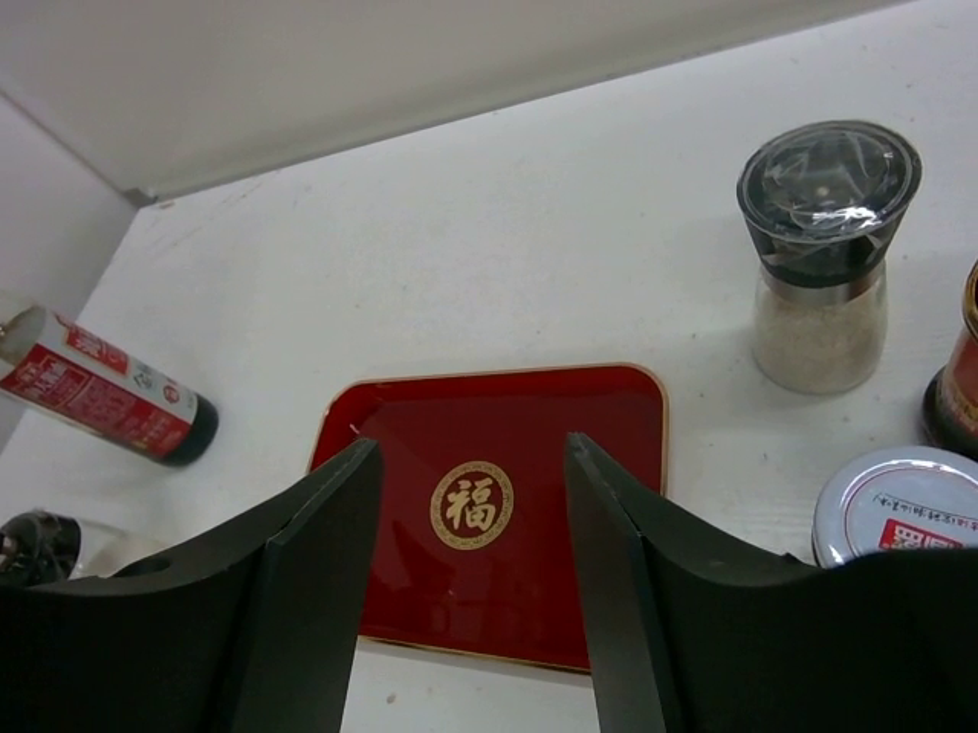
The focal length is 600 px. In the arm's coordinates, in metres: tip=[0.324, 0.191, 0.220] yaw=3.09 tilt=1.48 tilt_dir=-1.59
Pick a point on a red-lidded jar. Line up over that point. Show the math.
Red-lidded jar: at (952, 390)
Where the gripper would land: (645, 615)
Offset right in the picture ≈ 0.148 m
Offset up in the picture ≈ 0.063 m
Picture right, in the arm's axes = (cos(yaw), sin(yaw)) = (cos(3.09), sin(3.09)) = (-0.999, 0.052)
Picture up, in the arm's axes = (-sin(yaw), cos(yaw)) = (-0.052, -0.999)
Move = offset right × picture right + offset up × picture up = 0.148 × (-0.999, 0.052) + 0.063 × (-0.052, -0.999) = (-0.151, -0.055) m
Goal = tip + move = (0.324, 0.191) + (-0.151, -0.055) = (0.173, 0.136) m
Distance to move = √((-0.151)² + (-0.055)²) = 0.161 m
Already lined up (within 0.02 m)? 0.161 ≥ 0.02, so no
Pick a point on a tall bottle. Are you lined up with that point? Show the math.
Tall bottle: at (58, 367)
Where the gripper would land: (645, 615)
Offset right in the picture ≈ -0.329 m
Offset up in the picture ≈ 0.158 m
Picture right, in the arm's axes = (cos(yaw), sin(yaw)) = (cos(3.09), sin(3.09)) = (-0.999, 0.052)
Picture up, in the arm's axes = (-sin(yaw), cos(yaw)) = (-0.052, -0.999)
Move = offset right × picture right + offset up × picture up = -0.329 × (-0.999, 0.052) + 0.158 × (-0.052, -0.999) = (0.320, -0.175) m
Goal = tip + move = (0.324, 0.191) + (0.320, -0.175) = (0.644, 0.016) m
Distance to move = √(0.320² + (-0.175)²) = 0.365 m
Lined up (within 0.02 m)? 0.365 ≥ 0.02, so no
